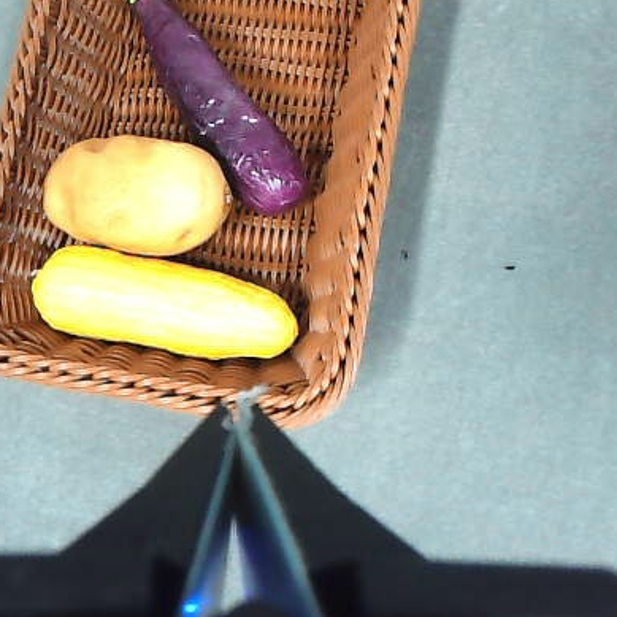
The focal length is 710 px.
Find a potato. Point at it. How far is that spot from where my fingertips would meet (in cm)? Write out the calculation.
Where the fingertips would meet: pixel (245, 418), depth ~ 13.4 cm
Potato: pixel (143, 195), depth ~ 33.0 cm
Ahead = object depth - fingertip depth = 33.0 - 13.4 = 19.6 cm
Right of the fingertips ~ -4.7 cm
Down from the fingertips ~ -6.5 cm
Straight-line distance = sqrt(ahead**2 + right**2 + down**2) = sqrt(19.6**2 + (-4.7)**2 + (-6.5)**2) = 21.2 cm
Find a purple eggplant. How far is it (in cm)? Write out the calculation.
Location: (267, 175)
Opposite edges: (181, 111), (230, 76)
Span in pixels = sqrt((230 - 181)**2 + (111 - 76)**2) = 60 px
Actual span ~ 3.0 cm
Distance from the camera = focal length * actual span / span in pixels = 710 * 3.0 / 60 = 35.5 cm
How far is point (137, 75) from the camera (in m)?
0.415
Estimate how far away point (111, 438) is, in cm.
38.4
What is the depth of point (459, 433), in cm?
35.9
